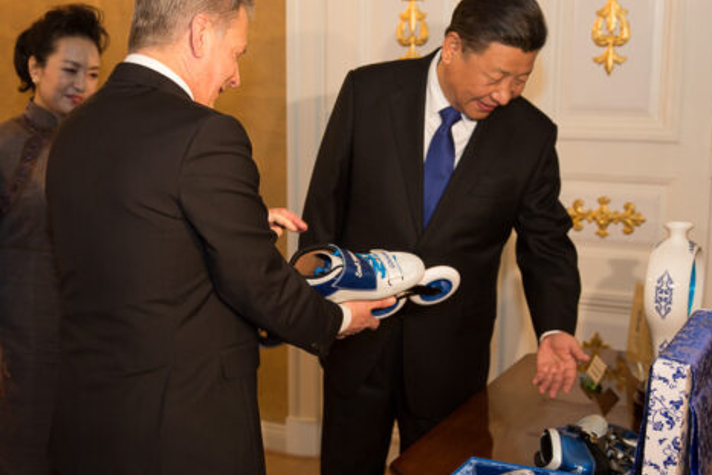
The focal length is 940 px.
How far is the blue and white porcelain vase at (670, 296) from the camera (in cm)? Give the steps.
Opposite edges: (671, 221), (670, 339)
Actual span ≈ 25.5 cm
Span in pixels = √((671 − 670)² + (339 − 221)²) = 118 px
Distance = focal length × actual span / span in pixels = 940 × 25.5 / 118 = 203.1 cm
